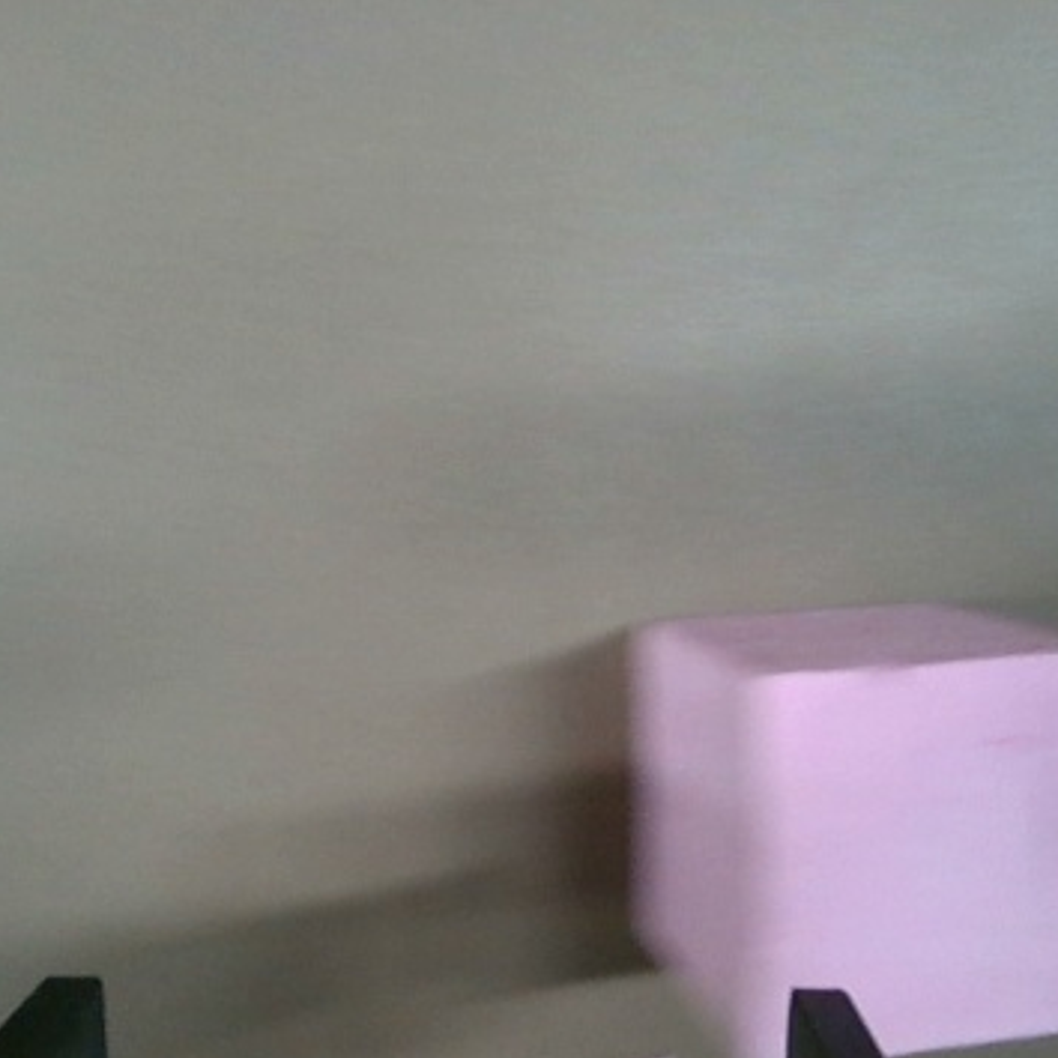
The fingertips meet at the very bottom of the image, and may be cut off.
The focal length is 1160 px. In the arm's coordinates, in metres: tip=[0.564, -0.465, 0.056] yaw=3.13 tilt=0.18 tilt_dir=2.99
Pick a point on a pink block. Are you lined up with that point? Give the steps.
Pink block: at (886, 790)
Where the gripper would land: (413, 897)
Gap right in the picture ≈ 0.065 m
Gap up in the picture ≈ 0.034 m
Picture right, in the arm's axes = (cos(yaw), sin(yaw)) = (cos(3.13), sin(3.13)) = (-1.000, 0.012)
Picture up, in the arm's axes = (-sin(yaw), cos(yaw)) = (-0.012, -1.000)
Move = gap right × picture right + gap up × picture up = 0.065 × (-1.000, 0.012) + 0.034 × (-0.012, -1.000) = (-0.065, -0.033) m
New position = tip + move = (0.564, -0.465) + (-0.065, -0.033) = (0.499, -0.498) m
Distance to move = √((-0.065)² + (-0.033)²) = 0.073 m
Lined up (within 0.02 m)? 0.073 ≥ 0.02, so no
